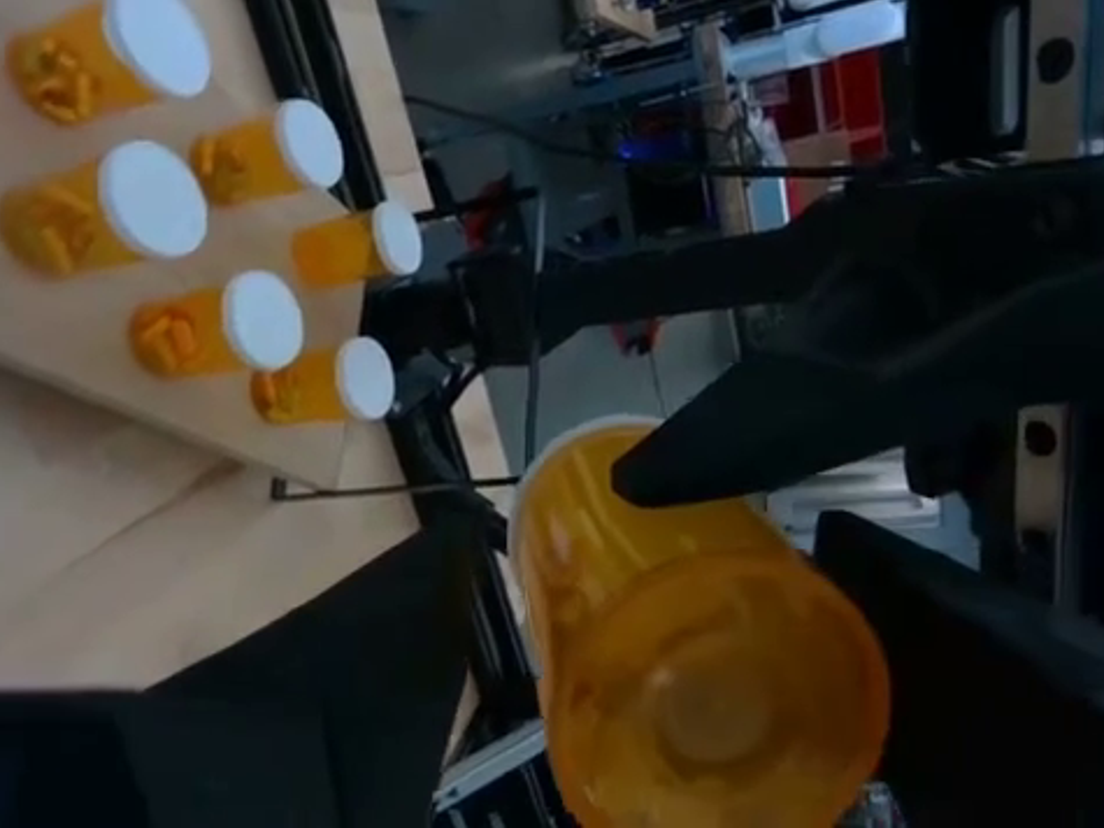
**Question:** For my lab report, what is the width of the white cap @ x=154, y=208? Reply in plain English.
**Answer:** The white cap @ x=154, y=208 is roughly 3.9 centimetres across.

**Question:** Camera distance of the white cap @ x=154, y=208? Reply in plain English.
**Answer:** The white cap @ x=154, y=208 has a depth from the camera of 28.9 centimetres.

